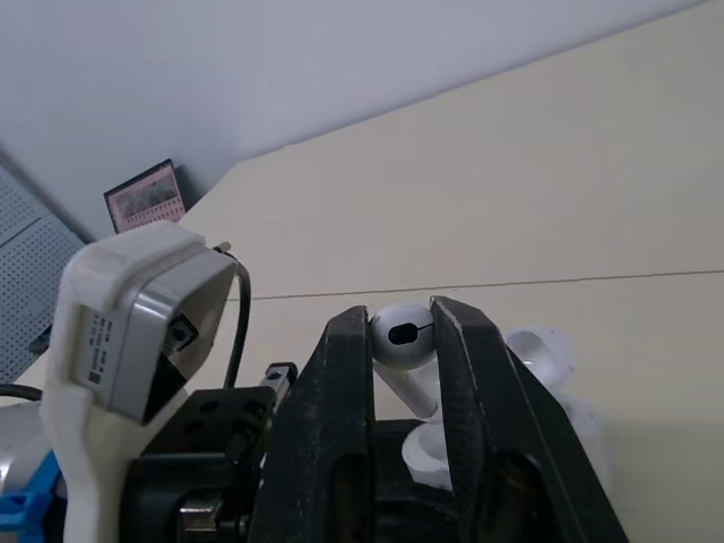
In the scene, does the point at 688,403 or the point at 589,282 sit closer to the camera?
the point at 688,403

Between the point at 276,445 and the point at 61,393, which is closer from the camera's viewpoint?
the point at 276,445

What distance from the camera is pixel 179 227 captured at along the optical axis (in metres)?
0.121

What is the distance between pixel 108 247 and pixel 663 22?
0.606 meters

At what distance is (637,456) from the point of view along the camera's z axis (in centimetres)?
16.8

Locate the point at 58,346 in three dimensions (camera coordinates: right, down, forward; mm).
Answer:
(-66, 16, 95)

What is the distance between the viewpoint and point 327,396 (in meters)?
0.067

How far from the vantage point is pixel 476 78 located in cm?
63.0

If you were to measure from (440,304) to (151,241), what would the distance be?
73 mm

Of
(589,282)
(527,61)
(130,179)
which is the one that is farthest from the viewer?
(130,179)

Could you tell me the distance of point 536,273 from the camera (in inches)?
10.77

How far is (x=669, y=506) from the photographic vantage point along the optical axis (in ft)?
0.496

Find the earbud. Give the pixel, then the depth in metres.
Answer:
(401, 338), 0.096 metres

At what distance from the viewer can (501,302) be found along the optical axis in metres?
0.267

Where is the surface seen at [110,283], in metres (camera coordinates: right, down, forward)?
(-0.054, 0.002, 0.093)

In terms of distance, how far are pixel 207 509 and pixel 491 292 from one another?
21.1 centimetres

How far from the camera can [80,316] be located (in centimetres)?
9.4

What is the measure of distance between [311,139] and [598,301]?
2.029 feet
